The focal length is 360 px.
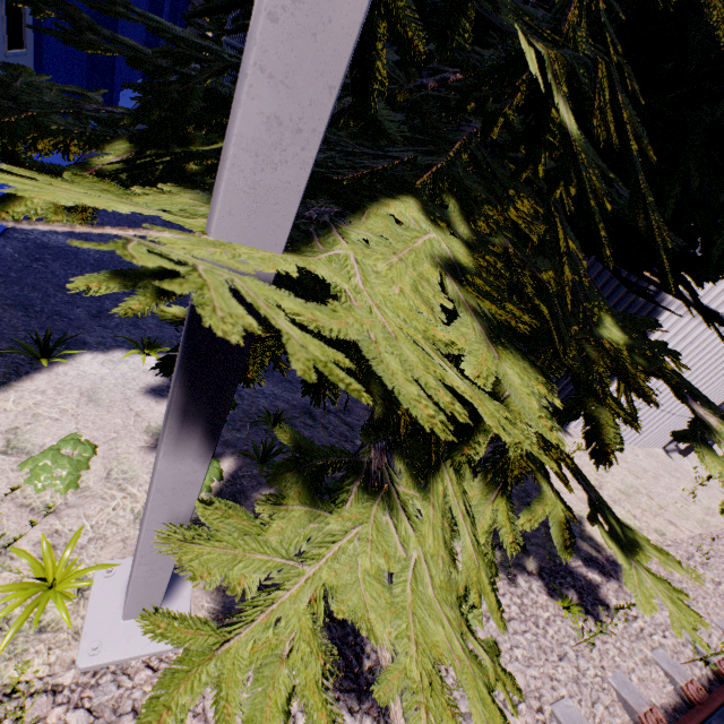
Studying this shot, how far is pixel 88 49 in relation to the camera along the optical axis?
8.96 ft

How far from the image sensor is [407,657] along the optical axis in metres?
1.41

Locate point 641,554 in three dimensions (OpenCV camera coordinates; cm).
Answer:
(255, 176, 330)

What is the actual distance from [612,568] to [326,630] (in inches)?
144

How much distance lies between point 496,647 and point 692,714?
2574mm

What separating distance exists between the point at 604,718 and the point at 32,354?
17.7 feet

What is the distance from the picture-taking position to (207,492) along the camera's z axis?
2.80 m

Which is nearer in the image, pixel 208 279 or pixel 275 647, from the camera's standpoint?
pixel 208 279

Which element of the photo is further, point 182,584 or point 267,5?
point 182,584

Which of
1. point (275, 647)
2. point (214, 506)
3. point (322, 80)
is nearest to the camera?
point (322, 80)

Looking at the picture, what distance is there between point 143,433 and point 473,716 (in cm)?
290

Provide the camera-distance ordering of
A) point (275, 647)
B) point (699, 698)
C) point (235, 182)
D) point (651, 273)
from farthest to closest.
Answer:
point (651, 273)
point (699, 698)
point (275, 647)
point (235, 182)

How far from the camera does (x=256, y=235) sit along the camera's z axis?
0.89 metres

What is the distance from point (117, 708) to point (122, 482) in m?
1.32

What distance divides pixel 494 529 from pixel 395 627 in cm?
290

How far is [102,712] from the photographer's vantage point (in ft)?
5.82

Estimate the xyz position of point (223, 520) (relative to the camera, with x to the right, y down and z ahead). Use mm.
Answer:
(-551, 632, 1438)

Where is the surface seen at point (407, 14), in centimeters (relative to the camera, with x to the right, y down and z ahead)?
(24, -180, 187)

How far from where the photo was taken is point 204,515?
142 centimetres

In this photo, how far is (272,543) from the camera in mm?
1480

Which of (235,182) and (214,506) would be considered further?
(214,506)

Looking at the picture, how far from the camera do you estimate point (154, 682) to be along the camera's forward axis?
1919 mm

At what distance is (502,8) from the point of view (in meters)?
1.70
